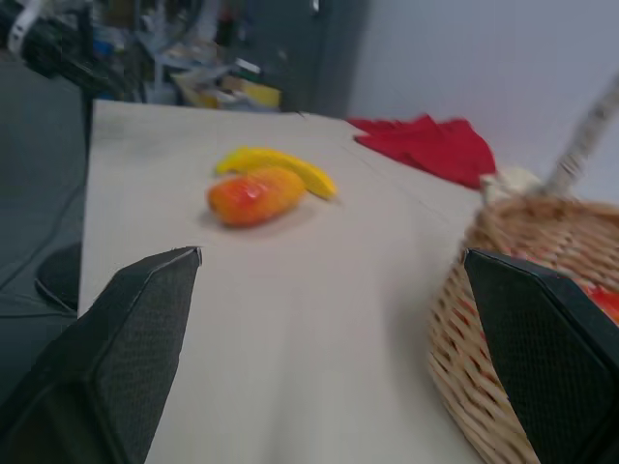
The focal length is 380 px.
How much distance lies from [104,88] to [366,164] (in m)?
0.382

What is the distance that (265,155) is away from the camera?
1.541 ft

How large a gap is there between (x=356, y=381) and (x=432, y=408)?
4.6 centimetres

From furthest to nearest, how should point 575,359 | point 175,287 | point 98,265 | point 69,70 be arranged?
1. point 69,70
2. point 98,265
3. point 175,287
4. point 575,359

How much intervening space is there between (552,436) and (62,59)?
0.471m

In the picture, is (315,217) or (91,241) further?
(315,217)

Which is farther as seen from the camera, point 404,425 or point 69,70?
point 69,70

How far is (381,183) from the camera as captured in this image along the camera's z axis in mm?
557

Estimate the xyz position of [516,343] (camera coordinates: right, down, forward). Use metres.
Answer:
(0.043, 0.023, 0.077)

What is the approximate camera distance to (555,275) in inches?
2.90

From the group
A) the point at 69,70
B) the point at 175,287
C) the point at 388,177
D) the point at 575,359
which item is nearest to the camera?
the point at 575,359

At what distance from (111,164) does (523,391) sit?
46.0 cm

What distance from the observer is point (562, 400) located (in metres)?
0.064

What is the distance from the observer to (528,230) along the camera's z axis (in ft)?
0.935

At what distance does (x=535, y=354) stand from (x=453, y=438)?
0.167m

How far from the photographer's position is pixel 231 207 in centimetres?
33.4

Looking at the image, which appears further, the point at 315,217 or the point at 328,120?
the point at 328,120

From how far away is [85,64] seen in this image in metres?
0.392

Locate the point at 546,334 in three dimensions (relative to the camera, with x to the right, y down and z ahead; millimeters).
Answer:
(43, 19, 68)

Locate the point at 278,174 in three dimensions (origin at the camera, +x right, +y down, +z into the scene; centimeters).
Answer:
(-2.7, -5.4, 38.0)

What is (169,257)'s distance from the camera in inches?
3.35

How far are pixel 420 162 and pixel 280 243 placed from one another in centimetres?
38.9

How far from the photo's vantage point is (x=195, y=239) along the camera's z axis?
13.62 inches
